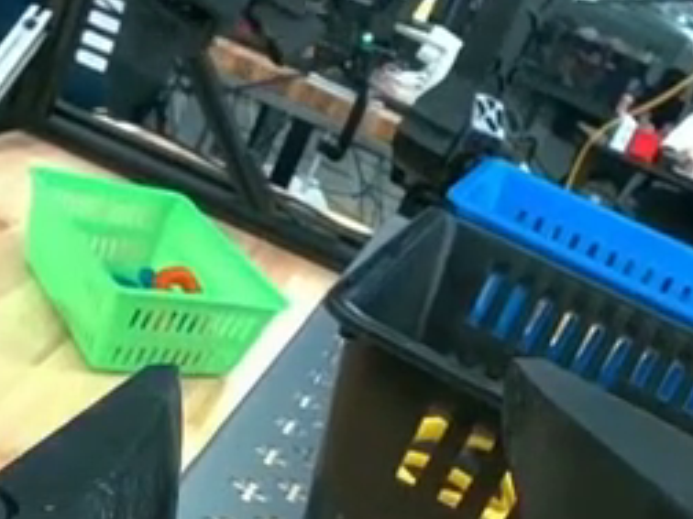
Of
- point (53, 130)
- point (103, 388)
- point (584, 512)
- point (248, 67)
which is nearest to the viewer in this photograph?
point (584, 512)

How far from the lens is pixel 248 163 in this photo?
2.500 ft

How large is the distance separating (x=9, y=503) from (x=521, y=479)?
0.064 metres

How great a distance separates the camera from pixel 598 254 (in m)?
0.324

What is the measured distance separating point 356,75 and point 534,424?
1807 millimetres

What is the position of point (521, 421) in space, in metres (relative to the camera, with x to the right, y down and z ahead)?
(0.021, 0.020, 0.110)

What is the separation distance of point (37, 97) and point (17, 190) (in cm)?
15.4

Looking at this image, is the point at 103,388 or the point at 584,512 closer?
the point at 584,512

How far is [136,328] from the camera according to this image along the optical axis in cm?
45.4

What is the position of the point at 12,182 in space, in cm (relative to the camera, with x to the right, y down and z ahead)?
(-24.8, -5.7, 64.5)

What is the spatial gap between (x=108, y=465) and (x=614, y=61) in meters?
4.948

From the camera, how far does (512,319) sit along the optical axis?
0.230 m

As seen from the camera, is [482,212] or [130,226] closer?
[482,212]

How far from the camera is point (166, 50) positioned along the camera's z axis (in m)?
0.515

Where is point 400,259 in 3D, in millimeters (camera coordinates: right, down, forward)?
(11, 0, 191)

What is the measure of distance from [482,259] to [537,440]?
0.418ft

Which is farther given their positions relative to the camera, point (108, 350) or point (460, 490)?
point (108, 350)

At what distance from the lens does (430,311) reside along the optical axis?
0.233m

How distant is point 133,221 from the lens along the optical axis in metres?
0.576

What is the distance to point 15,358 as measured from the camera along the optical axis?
439 millimetres

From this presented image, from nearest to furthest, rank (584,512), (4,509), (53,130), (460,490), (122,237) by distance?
(4,509) < (584,512) < (460,490) < (122,237) < (53,130)

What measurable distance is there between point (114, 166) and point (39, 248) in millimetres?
268

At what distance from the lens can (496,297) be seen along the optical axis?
9.04 inches
